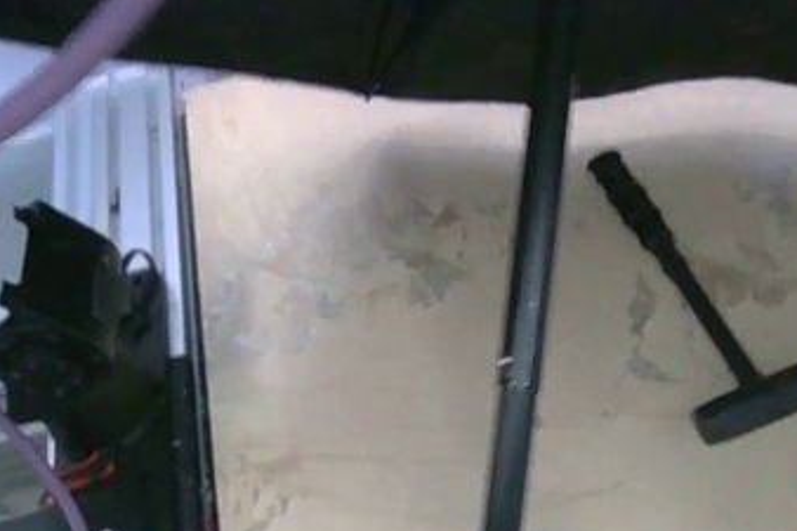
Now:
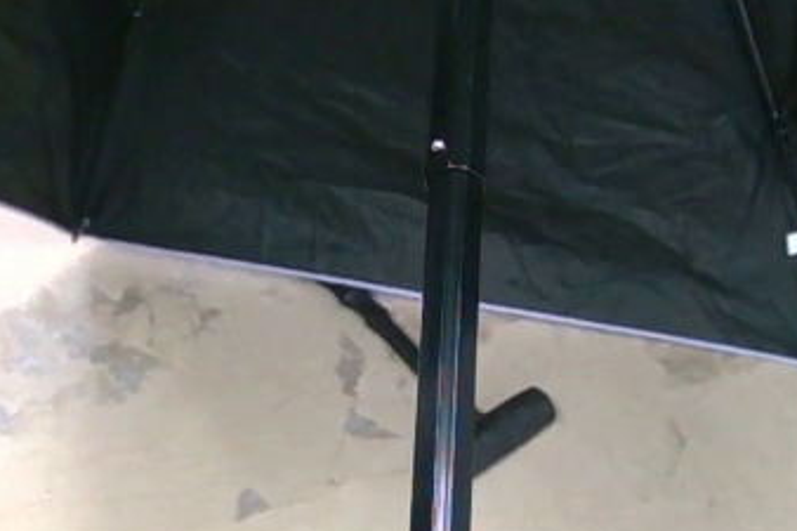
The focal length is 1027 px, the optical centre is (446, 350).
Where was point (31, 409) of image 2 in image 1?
[350, 300]
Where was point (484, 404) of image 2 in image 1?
[763, 365]
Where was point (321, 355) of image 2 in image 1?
[616, 292]
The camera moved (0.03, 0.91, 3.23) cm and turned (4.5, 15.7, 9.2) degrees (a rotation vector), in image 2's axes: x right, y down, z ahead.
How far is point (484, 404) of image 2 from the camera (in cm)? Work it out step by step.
In image 1: (763, 365)
Lens distortion: small
With the camera's turn undone = (763, 365) rotated by (-4.5, -15.7, -9.2) degrees = (478, 417)
Disparity in y = 417 - 404 = 13 px
Pixels from centre = 417 - 350 = 67 px
Depth = (focal length * move down - pixels from centre * move ahead) / disparity = (1027 * 0.91 - 67 * 3.23) / 13 = (934.57 - 216.41) / 13 = 718.16 / 13 = 55.2 cm
